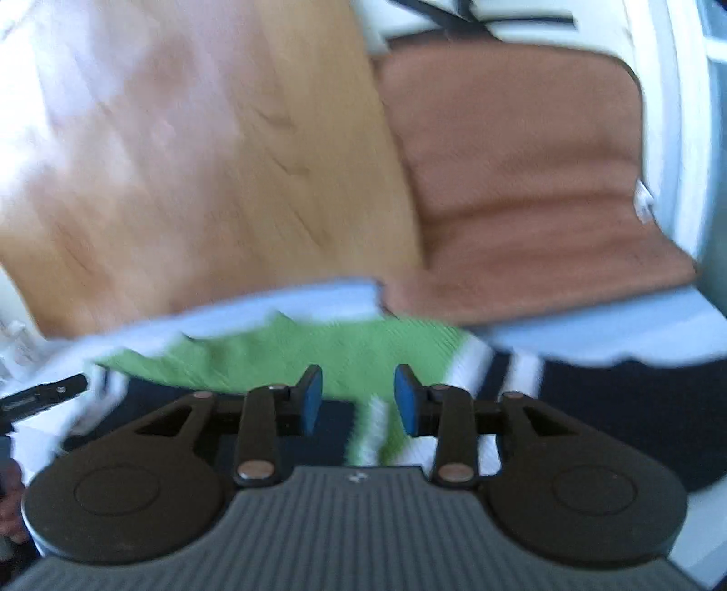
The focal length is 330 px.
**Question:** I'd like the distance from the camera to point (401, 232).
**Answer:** around 34.9 cm

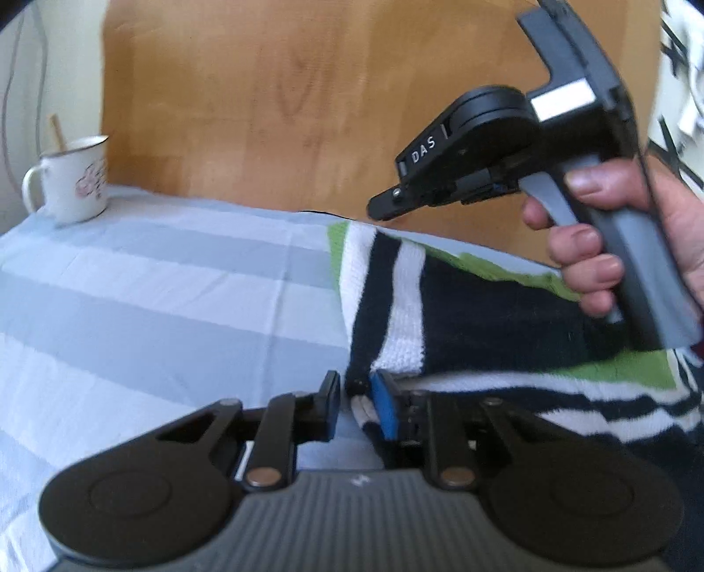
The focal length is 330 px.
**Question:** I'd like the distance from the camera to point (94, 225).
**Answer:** around 24.9 cm

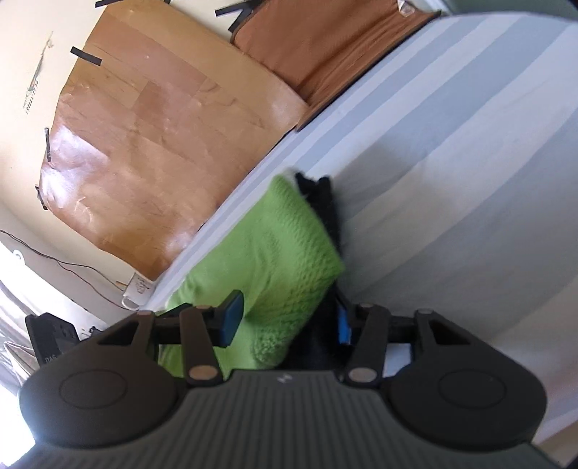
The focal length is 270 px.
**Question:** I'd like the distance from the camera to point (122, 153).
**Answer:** around 57.9 cm

